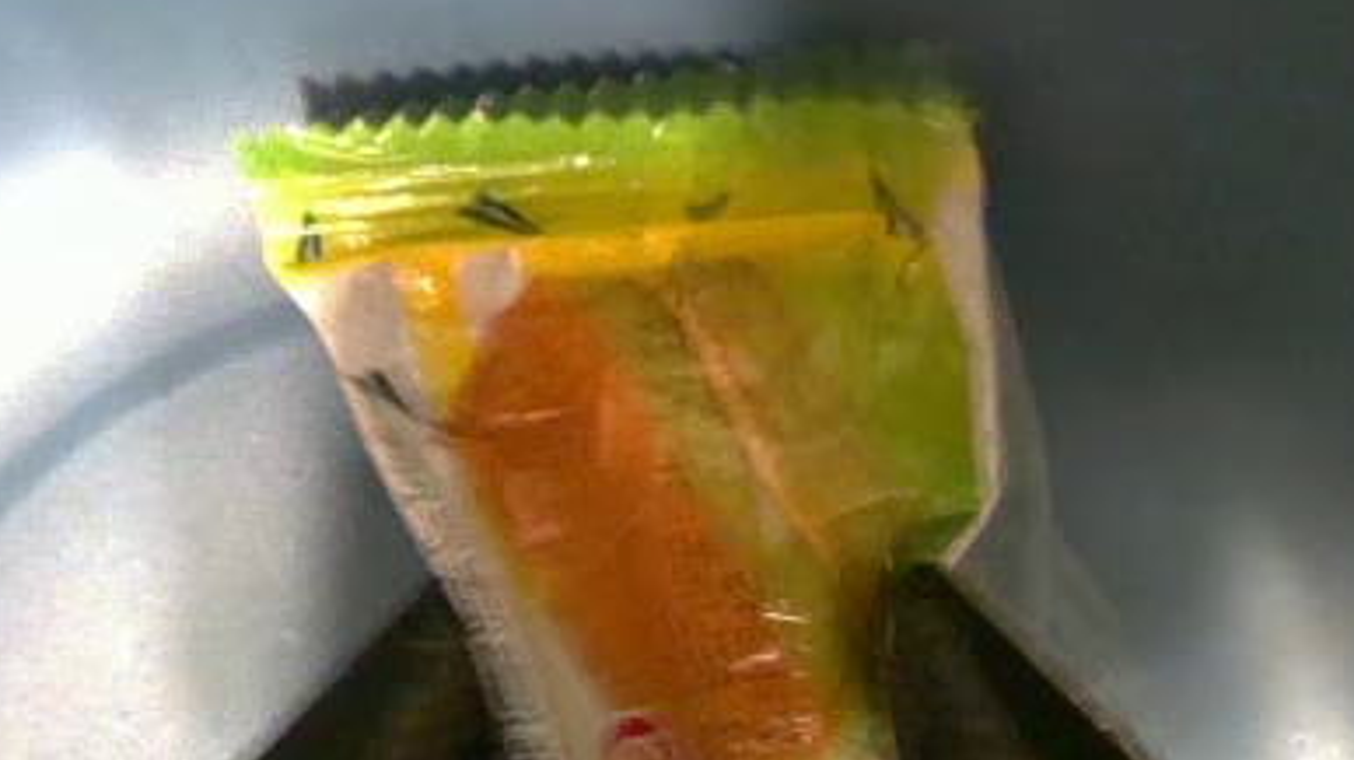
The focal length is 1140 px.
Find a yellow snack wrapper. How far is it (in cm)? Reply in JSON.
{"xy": [638, 278], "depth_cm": 8.2}
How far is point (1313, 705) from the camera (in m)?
0.102
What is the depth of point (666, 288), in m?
0.082
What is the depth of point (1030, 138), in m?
0.098
